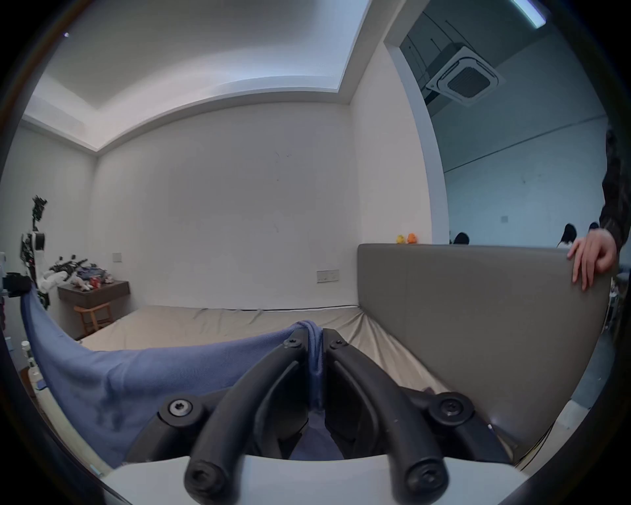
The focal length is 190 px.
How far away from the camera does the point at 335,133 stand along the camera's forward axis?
4.630 ft

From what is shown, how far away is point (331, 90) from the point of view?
1235 mm

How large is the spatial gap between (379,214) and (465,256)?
75.5cm

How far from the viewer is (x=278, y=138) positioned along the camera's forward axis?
1372 mm

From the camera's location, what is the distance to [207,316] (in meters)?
1.236

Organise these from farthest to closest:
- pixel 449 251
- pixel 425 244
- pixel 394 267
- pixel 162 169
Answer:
pixel 162 169 → pixel 394 267 → pixel 425 244 → pixel 449 251

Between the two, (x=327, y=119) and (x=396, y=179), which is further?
(x=327, y=119)

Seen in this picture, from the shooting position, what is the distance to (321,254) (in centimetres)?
143.6

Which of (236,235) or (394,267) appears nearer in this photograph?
(394,267)

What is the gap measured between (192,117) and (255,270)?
1697mm

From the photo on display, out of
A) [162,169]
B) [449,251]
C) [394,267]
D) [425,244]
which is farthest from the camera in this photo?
[162,169]

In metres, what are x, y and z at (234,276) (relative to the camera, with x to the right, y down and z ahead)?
(-0.635, 0.182, 1.375)

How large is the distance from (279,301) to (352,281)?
597mm

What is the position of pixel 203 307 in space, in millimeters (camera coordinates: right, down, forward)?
(-946, 458, 1351)

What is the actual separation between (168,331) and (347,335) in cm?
116.0

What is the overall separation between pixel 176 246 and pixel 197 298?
1.571ft

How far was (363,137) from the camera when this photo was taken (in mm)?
1261

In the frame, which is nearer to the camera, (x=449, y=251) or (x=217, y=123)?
(x=449, y=251)

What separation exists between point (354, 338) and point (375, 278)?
1.255ft

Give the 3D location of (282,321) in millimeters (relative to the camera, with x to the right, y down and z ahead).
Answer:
(-238, 486, 1262)

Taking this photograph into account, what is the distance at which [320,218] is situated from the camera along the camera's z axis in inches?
56.16

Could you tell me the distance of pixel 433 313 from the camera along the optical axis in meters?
0.566

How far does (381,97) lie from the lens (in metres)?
0.876
